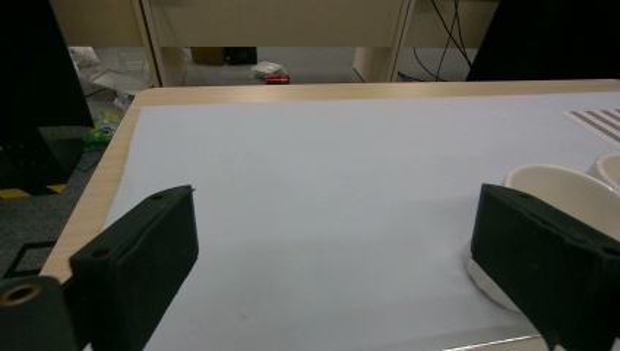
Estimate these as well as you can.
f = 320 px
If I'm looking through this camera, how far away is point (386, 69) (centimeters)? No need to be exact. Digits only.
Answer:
177
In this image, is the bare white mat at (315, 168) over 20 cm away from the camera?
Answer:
Yes
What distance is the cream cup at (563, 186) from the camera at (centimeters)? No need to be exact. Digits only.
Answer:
18
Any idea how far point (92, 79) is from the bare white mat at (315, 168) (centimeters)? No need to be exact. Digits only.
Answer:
197
